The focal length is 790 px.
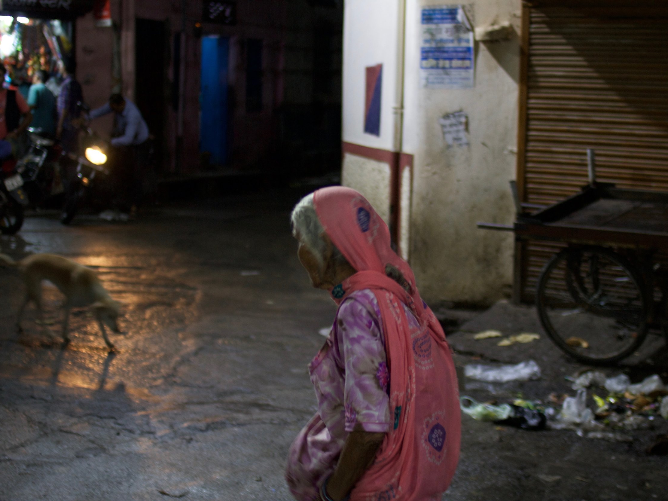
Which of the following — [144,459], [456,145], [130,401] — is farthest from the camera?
[456,145]

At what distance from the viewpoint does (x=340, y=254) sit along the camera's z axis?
2129mm

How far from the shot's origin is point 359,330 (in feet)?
6.63

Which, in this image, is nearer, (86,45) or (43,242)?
(43,242)

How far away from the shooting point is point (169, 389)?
520cm

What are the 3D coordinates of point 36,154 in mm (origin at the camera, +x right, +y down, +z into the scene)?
(-4390, -1409, 11662)

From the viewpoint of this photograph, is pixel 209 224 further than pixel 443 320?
Yes

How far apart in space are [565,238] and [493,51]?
226 centimetres

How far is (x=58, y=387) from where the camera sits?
5.13m

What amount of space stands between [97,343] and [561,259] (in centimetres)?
362

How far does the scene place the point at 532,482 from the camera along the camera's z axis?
3.97 m

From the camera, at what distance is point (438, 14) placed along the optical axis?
282 inches

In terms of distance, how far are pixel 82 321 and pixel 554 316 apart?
391cm

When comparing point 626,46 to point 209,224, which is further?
point 209,224

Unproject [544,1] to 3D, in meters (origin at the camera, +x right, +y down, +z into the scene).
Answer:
(1.78, -2.10, 6.67)

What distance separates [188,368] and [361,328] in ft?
12.6

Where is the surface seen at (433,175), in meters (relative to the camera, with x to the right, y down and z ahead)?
(0.93, -0.70, 7.41)

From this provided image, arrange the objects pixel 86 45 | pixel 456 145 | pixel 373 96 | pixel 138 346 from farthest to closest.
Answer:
pixel 86 45 → pixel 373 96 → pixel 456 145 → pixel 138 346

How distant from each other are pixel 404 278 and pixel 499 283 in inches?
206

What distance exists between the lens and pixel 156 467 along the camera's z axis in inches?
158

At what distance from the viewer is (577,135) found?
6849 millimetres

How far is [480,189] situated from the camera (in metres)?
7.22

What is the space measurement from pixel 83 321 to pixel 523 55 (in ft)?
14.6
